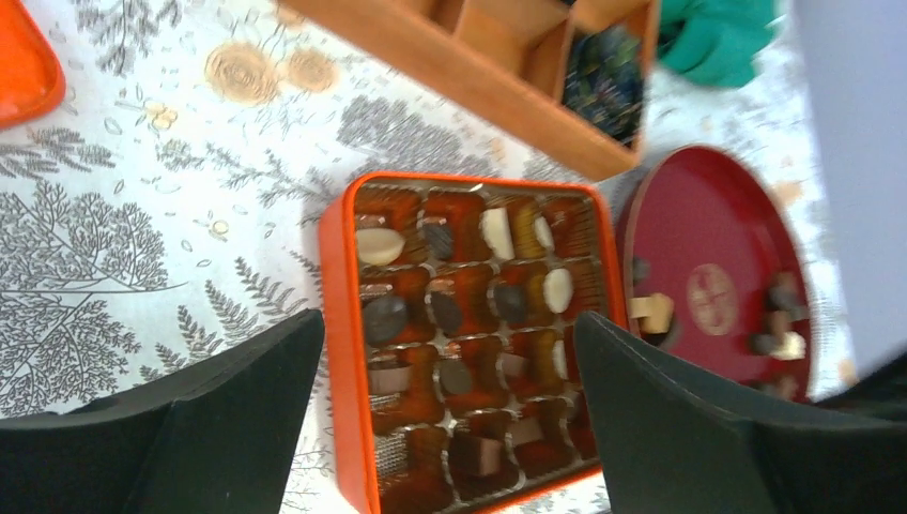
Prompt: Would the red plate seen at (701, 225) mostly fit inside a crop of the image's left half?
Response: No

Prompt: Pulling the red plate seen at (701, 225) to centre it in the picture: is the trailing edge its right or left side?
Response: Right

